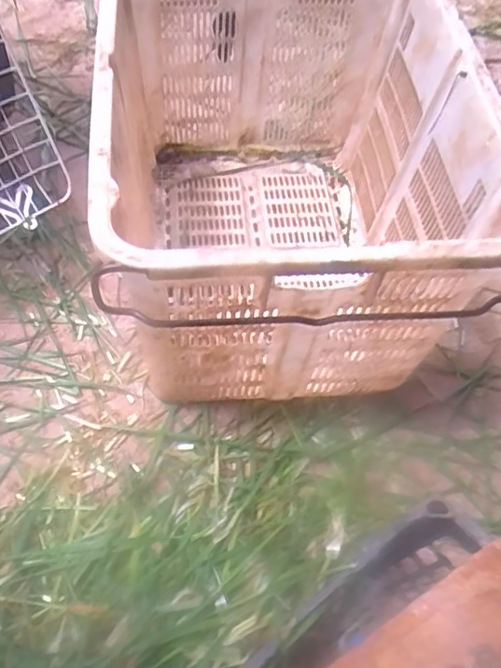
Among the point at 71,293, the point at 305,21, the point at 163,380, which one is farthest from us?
the point at 305,21

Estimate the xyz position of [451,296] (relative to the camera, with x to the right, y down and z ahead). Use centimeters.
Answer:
(23.3, -4.0, 69.3)

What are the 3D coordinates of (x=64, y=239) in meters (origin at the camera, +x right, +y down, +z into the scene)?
(-0.361, -0.179, 1.087)

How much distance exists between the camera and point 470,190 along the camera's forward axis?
0.775m

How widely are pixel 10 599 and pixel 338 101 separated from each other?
1103mm

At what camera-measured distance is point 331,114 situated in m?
1.259

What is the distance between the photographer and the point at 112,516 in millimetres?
752

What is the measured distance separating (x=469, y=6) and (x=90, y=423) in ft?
5.261

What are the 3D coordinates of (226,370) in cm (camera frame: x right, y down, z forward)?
(-3.6, 5.4, 80.5)

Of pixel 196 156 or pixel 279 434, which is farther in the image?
pixel 196 156

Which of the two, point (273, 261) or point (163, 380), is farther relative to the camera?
point (163, 380)

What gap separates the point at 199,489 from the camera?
0.790 metres

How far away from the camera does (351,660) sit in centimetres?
44.0

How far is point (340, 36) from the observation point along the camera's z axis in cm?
116.0

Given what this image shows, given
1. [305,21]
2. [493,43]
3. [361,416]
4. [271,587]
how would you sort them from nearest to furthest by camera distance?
[271,587], [361,416], [305,21], [493,43]

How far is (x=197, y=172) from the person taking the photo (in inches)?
47.95

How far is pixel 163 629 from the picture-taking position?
0.602m

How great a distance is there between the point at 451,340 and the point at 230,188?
526mm

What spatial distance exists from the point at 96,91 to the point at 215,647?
0.672 meters

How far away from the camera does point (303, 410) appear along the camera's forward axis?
904mm

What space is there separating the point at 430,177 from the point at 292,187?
362mm

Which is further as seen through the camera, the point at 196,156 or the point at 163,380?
the point at 196,156

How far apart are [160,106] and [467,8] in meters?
1.026
